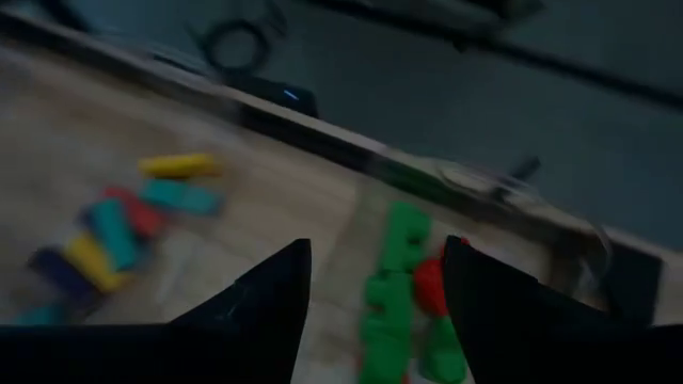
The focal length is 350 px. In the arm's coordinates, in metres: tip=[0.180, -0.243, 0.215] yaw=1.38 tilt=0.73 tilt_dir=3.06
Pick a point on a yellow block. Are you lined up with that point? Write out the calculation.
Yellow block: at (86, 256)
Spot straight below the gripper: (380, 297)
Offset right in the image: about -0.283 m
Offset up in the image: about 0.038 m
Image right, in the arm's axes = (cos(yaw), sin(yaw)) = (cos(1.38), sin(1.38)) = (0.190, 0.982)
Image up, in the arm's axes = (-sin(yaw), cos(yaw)) = (-0.982, 0.190)
Move = offset right * image right + offset up * image up = -0.283 * (0.190, 0.982) + 0.038 * (-0.982, 0.190) = (-0.091, -0.271) m
Goal = tip + move = (0.180, -0.243) + (-0.091, -0.271) = (0.089, -0.514) m
Distance to move = sqrt((-0.091)^2 + (-0.271)^2) = 0.286 m
Lined up (within 0.02 m)? 0.286 >= 0.02, so no
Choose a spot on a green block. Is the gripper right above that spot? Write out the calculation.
Green block: at (409, 225)
Spot straight below the gripper: (380, 297)
Offset right in the image: about 0.027 m
Offset up in the image: about 0.060 m
Image right, in the arm's axes = (cos(yaw), sin(yaw)) = (cos(1.38), sin(1.38)) = (0.190, 0.982)
Image up, in the arm's axes = (-sin(yaw), cos(yaw)) = (-0.982, 0.190)
Move = offset right * image right + offset up * image up = 0.027 * (0.190, 0.982) + 0.060 * (-0.982, 0.190) = (-0.054, 0.038) m
Goal = tip + move = (0.180, -0.243) + (-0.054, 0.038) = (0.126, -0.205) m
Distance to move = sqrt((-0.054)^2 + 0.038^2) = 0.066 m
Lined up (within 0.02 m)? 0.066 >= 0.02, so no
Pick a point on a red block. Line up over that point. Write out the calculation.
Red block: at (145, 218)
Spot straight below the gripper: (380, 297)
Offset right in the image: about -0.231 m
Offset up in the image: about 0.076 m
Image right, in the arm's axes = (cos(yaw), sin(yaw)) = (cos(1.38), sin(1.38)) = (0.190, 0.982)
Image up, in the arm's axes = (-sin(yaw), cos(yaw)) = (-0.982, 0.190)
Move = offset right * image right + offset up * image up = -0.231 * (0.190, 0.982) + 0.076 * (-0.982, 0.190) = (-0.119, -0.212) m
Goal = tip + move = (0.180, -0.243) + (-0.119, -0.212) = (0.061, -0.455) m
Distance to move = sqrt((-0.119)^2 + (-0.212)^2) = 0.243 m
Lined up before moving (within 0.02 m)? 0.243 >= 0.02, so no
